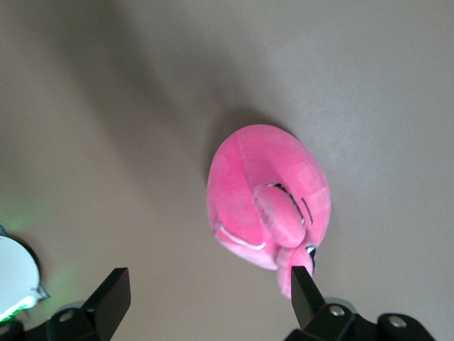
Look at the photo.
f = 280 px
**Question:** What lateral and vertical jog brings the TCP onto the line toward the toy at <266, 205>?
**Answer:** right 1.7in / up 0.9in

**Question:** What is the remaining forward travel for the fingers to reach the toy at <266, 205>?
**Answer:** around 2.9in

